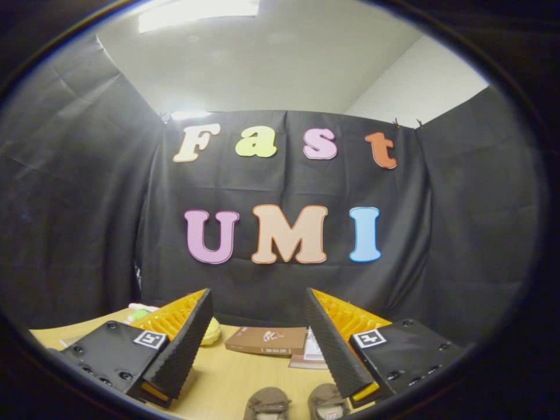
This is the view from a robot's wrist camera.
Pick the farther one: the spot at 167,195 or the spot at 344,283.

The spot at 167,195 is farther.

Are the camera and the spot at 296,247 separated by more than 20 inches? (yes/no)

yes

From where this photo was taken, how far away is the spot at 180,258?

That's 35.1 inches.

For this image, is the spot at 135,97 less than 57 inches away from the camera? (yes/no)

yes

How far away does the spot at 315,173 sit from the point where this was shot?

The spot at 315,173 sits about 38.1 inches away.

